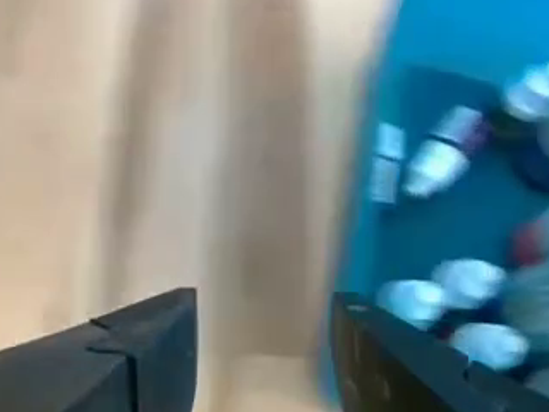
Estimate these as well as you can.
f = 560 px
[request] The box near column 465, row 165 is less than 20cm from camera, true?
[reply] no
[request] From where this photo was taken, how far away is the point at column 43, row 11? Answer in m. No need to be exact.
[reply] 0.25m
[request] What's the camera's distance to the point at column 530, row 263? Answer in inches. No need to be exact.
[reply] 9in
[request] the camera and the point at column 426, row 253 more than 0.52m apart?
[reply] no
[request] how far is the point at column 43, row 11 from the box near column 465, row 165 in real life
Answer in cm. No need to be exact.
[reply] 20cm
